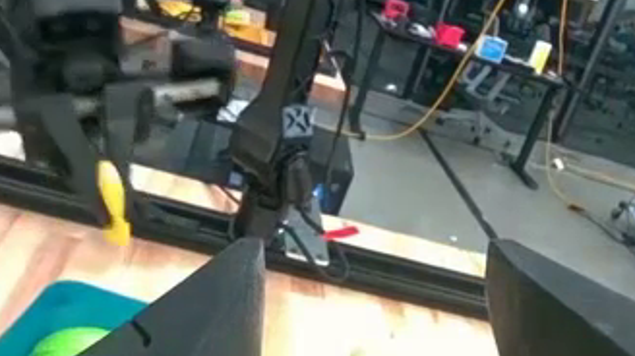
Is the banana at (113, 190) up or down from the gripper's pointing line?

Down

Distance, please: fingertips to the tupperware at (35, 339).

About 397 millimeters

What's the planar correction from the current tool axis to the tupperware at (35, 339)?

213 millimeters left; 210 millimeters down

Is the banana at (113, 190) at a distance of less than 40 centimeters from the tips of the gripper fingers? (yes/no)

Yes

